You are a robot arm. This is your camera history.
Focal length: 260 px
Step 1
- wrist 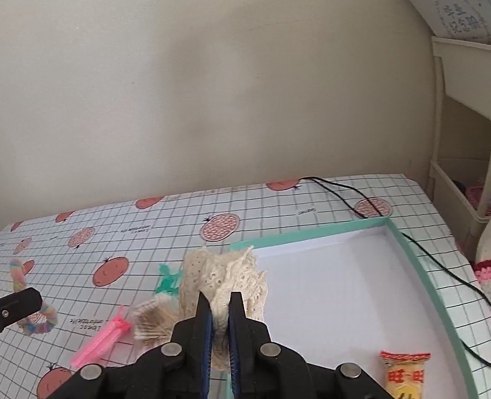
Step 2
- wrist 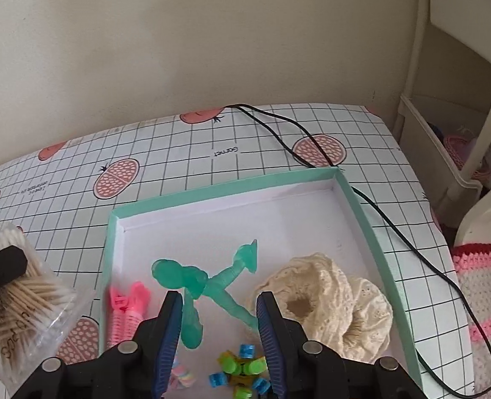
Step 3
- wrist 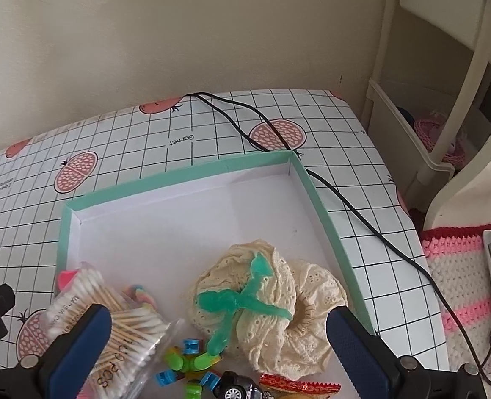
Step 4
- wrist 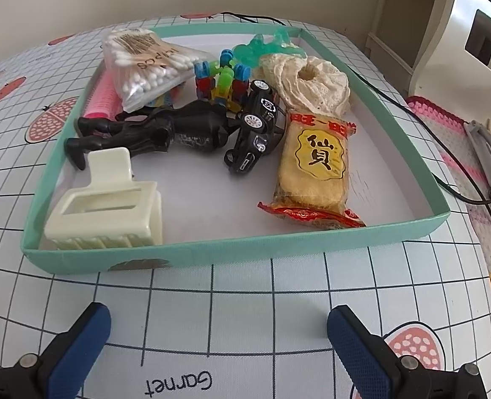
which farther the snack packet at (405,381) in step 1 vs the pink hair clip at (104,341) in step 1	The pink hair clip.
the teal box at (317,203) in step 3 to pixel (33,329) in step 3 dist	11 in.
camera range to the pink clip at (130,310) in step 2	7 in.
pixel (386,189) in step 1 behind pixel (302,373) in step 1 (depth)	15 in.
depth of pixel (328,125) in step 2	13 in.
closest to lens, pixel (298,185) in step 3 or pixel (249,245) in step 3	Pixel (249,245) in step 3.
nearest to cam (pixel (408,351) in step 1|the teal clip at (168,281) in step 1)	Pixel (408,351) in step 1.
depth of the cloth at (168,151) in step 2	13 in.
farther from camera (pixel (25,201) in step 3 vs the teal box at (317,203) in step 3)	Pixel (25,201) in step 3.
